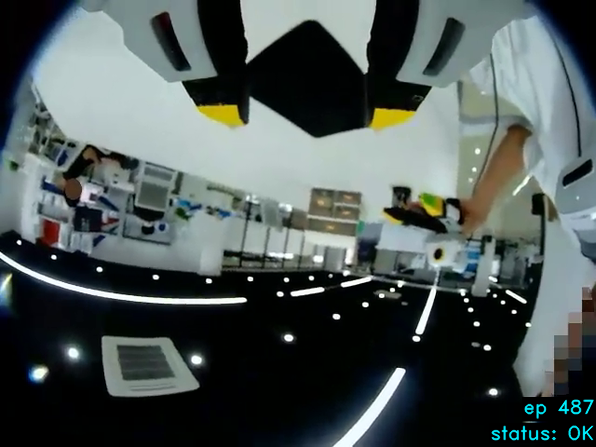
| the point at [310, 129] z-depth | 0.422 metres |
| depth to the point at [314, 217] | 0.858 metres |
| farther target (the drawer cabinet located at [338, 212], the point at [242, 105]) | the drawer cabinet located at [338, 212] |
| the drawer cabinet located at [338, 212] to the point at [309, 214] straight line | 0.127 metres |
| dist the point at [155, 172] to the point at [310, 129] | 2.217 metres |
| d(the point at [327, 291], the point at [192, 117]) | 5.836 metres |
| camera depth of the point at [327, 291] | 5.579 metres |
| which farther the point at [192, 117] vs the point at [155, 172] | the point at [155, 172] |
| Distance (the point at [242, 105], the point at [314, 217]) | 0.778 metres |
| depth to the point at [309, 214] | 0.866 metres |
